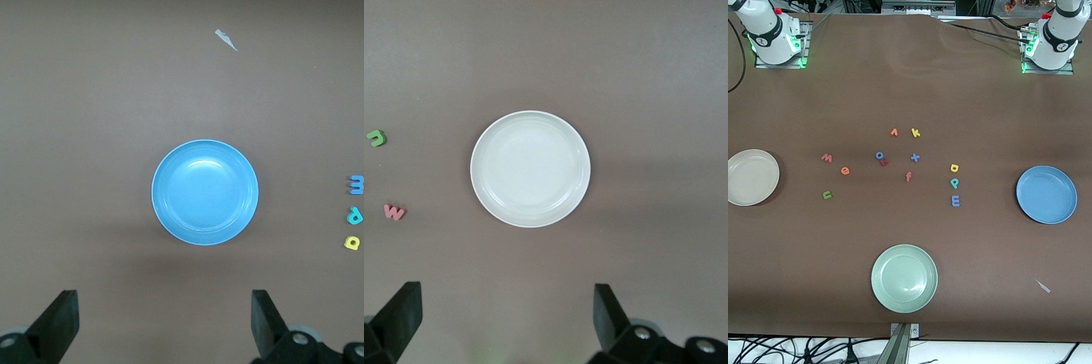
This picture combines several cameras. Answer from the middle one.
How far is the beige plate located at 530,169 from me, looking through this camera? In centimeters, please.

50

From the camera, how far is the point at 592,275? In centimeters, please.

57

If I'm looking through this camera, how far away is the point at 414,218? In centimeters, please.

52

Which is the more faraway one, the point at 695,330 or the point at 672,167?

point at 695,330

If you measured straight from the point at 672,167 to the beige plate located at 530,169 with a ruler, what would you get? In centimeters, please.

25

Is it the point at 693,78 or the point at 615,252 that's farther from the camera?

point at 615,252

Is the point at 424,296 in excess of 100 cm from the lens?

no

